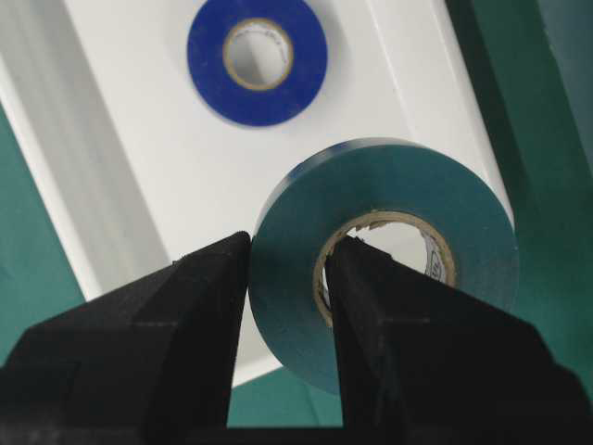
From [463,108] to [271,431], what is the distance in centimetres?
27.5

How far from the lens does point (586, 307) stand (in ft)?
1.255

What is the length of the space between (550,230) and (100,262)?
0.877 feet

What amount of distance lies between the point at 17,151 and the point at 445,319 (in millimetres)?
291

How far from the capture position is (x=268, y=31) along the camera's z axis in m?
0.321

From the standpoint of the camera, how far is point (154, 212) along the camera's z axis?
0.333 meters

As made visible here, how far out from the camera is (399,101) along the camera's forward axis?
0.349 m

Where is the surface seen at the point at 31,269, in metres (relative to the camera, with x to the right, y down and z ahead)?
(-0.142, 0.020, 0.327)

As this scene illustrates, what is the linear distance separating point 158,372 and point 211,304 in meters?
0.033

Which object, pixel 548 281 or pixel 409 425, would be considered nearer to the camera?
pixel 409 425

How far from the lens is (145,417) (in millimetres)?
78

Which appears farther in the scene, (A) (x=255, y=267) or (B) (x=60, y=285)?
(B) (x=60, y=285)

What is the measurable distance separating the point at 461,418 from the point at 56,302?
29.6cm

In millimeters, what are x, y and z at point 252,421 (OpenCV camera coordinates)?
(-24, 111, 354)

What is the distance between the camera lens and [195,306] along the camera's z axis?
0.102 meters

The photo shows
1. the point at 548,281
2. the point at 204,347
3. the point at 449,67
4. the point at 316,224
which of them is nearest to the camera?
the point at 204,347

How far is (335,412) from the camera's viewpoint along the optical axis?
1.180 feet

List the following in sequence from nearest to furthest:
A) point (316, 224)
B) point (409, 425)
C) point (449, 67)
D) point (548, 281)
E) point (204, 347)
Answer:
point (409, 425) < point (204, 347) < point (316, 224) < point (449, 67) < point (548, 281)

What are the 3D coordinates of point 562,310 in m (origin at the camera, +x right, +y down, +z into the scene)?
(0.171, 0.049, 0.380)

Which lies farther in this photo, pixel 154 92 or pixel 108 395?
pixel 154 92

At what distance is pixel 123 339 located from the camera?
0.085 m

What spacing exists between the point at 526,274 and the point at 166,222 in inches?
8.73

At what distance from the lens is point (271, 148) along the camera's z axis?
0.340m
